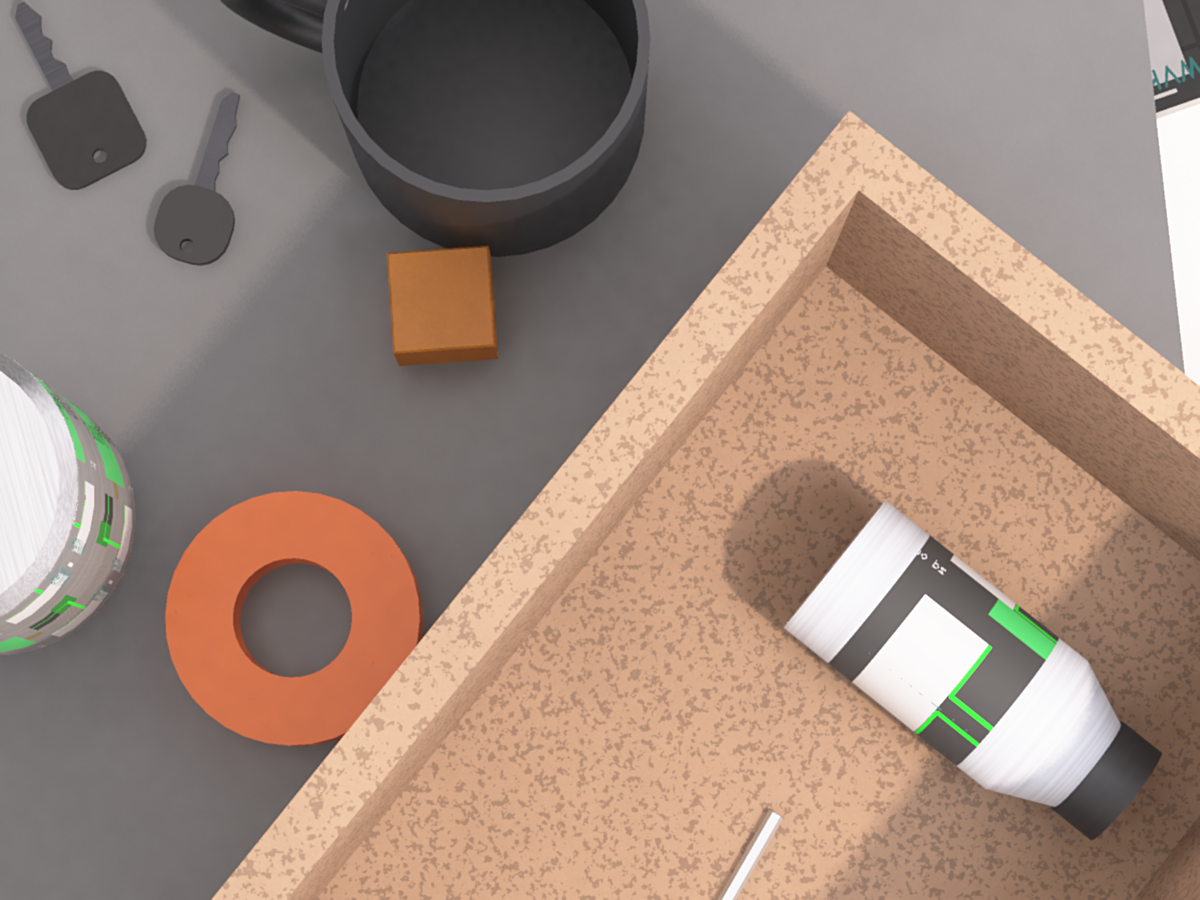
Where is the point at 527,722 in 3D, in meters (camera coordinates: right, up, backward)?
(-0.020, -0.074, -0.909)

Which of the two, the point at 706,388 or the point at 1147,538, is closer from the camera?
the point at 706,388

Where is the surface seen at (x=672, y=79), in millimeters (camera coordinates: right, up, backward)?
(20, 103, -930)

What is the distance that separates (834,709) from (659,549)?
0.212 feet

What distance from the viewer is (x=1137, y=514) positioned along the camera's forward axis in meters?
0.915

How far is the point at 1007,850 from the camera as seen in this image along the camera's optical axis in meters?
0.905

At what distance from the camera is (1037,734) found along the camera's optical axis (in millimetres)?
866

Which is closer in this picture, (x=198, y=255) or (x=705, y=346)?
(x=705, y=346)

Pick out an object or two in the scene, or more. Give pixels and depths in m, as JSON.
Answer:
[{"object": "key", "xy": [79, 116], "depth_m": 0.926}]

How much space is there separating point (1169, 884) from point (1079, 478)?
116 mm

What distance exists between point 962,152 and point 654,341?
10.1cm

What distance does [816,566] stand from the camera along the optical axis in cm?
91.3

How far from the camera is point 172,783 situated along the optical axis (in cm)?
91.0

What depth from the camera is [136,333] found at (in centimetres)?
92.3

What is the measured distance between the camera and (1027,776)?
2.861 ft

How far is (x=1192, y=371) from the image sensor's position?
924 mm

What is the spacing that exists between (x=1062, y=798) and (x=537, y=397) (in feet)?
0.590
